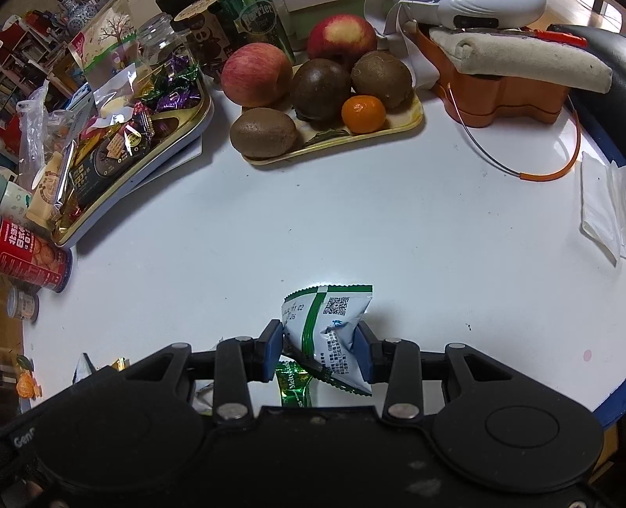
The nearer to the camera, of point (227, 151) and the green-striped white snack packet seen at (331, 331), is the green-striped white snack packet seen at (331, 331).
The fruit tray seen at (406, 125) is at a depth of 25 cm.
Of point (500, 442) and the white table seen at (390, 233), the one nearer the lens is point (500, 442).
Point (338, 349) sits 12 cm from the camera.
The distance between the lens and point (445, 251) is 22 cm.
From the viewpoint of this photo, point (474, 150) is 24 cm away.
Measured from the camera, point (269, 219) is 26 cm away.
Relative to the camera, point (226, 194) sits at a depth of 28 cm.
